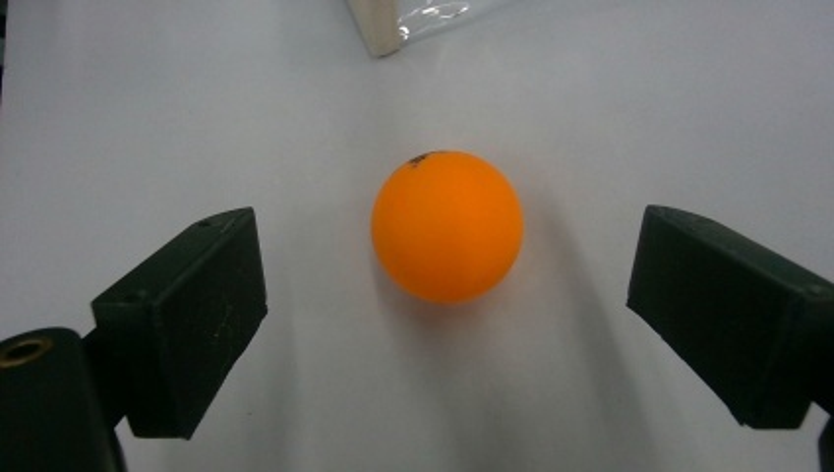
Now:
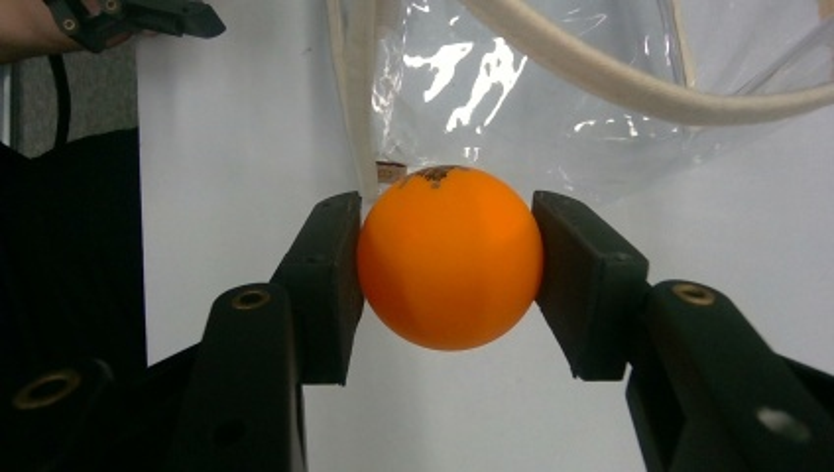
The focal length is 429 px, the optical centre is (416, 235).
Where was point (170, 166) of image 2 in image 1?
[47, 84]
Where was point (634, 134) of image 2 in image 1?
out of view
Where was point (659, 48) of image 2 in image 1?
out of view
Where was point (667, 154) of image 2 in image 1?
out of view
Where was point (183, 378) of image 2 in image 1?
on the gripper
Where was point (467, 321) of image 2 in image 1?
moved
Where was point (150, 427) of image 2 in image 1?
on the gripper
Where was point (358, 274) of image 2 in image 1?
on the gripper
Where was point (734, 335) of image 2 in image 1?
on the gripper
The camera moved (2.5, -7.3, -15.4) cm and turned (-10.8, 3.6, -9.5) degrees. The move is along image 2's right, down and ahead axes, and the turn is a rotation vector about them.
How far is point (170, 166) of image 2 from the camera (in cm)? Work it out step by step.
In image 1: (47, 84)
Lens distortion: small
Without the rotation = (47, 84) rotated by (10.8, -3.6, 9.5) degrees = (-5, -102)
Disparity in y = -102 - 166 = -268 px
Pixels from centre = -102 - 235 = -337 px
Depth = (focal length * move down - pixels from centre * move ahead) / disparity = (429 * (-7.3) - (-337) * (-15.4)) / (-268) = (-3131.7 - 5189.8) / (-268) = -8321.5 / (-268) = 31.1 cm
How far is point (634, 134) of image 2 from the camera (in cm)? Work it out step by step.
In image 1: out of view, so can't triangulate
Estimated depth ≈ 29.5 cm
